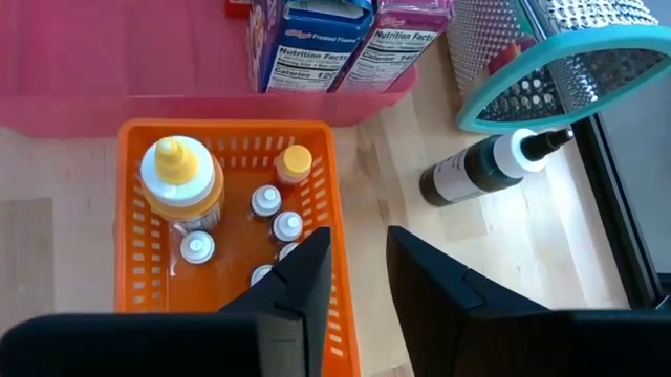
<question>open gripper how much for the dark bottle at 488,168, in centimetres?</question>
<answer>3.3 centimetres</answer>
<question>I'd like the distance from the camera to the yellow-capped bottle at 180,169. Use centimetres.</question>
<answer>12.5 centimetres</answer>
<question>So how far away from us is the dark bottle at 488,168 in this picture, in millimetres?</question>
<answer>210 millimetres</answer>
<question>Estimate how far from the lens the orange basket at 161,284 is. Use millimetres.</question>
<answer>200 millimetres</answer>
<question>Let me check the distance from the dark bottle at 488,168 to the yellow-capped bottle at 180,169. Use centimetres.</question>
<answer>17.4 centimetres</answer>
